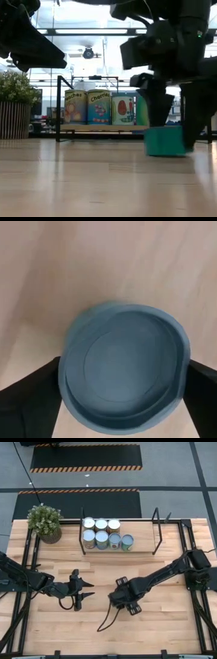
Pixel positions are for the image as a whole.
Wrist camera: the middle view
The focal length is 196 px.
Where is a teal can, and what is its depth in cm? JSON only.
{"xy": [123, 367], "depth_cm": 10.3}
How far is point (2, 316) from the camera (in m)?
0.106
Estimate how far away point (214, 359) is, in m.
0.133
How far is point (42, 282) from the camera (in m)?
0.105
